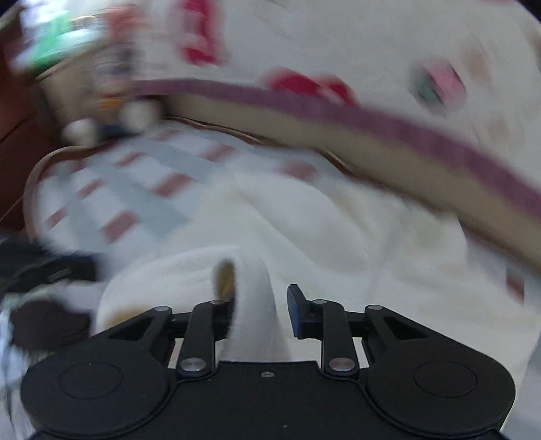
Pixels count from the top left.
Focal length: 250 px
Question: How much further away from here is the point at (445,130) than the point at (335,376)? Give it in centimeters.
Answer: 22.3 cm

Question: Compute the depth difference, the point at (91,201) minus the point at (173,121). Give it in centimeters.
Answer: -23.8 cm

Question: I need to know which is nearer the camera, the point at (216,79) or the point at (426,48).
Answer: the point at (426,48)

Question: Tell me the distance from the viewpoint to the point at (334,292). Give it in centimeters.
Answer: 27.1 cm

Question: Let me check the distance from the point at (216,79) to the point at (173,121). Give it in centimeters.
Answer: 29.8 cm

